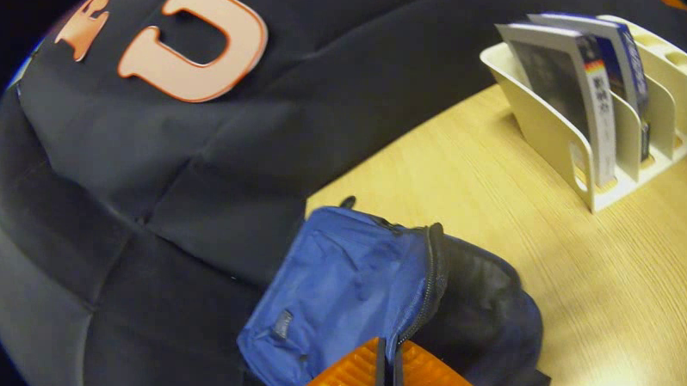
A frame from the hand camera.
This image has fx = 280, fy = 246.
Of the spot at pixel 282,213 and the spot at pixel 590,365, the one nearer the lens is the spot at pixel 590,365.
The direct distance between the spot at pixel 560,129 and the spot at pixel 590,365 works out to 0.33 m.
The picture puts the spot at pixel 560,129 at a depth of 0.25 m.
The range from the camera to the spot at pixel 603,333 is 0.16 m.
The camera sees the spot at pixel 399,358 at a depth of 0.10 m.
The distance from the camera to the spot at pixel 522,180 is 0.38 m.
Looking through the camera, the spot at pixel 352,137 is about 0.68 m away.
